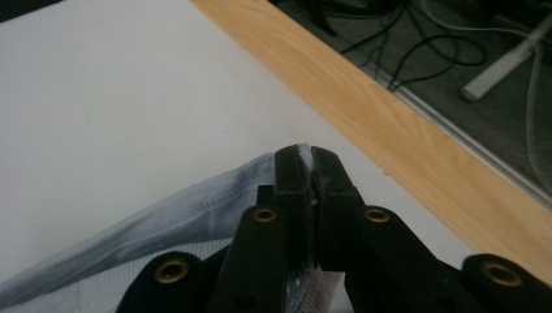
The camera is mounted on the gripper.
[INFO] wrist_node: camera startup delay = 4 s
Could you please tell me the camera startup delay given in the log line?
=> 4 s
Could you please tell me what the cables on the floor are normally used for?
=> Carrying power or data
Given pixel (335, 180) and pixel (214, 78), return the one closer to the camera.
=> pixel (335, 180)
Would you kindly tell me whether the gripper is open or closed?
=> The gripper is closed on some fabric.
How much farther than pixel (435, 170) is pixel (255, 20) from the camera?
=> 9.9 cm
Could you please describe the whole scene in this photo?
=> A black gripper with brass-coloured fittings is pinching a piece of light grey-blue fabric over a white tabletop. The table has a light wooden edge, and beyond it there is a grey floor with dark and pale cables on it.
